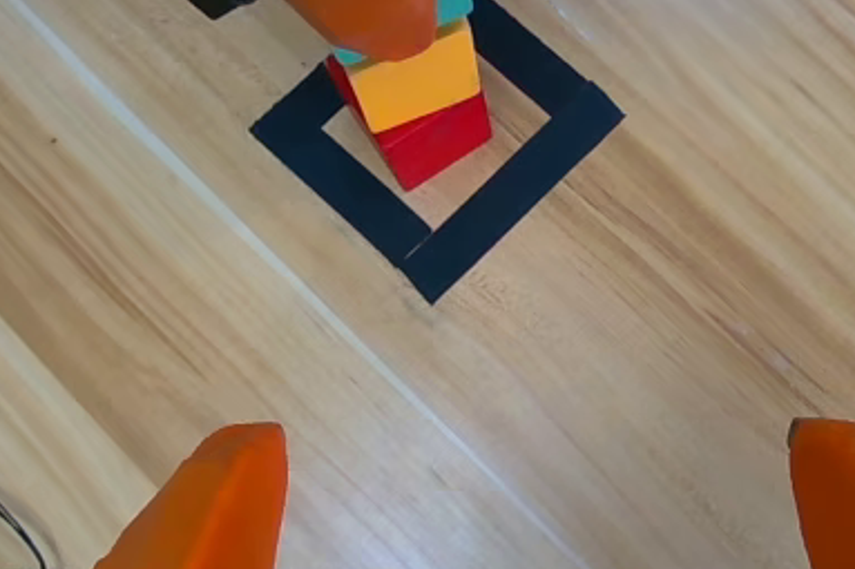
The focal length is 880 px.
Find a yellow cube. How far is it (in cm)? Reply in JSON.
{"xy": [398, 92], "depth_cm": 27.0}
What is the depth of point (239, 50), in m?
0.344
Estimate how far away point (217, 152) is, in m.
0.339
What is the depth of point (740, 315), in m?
0.317
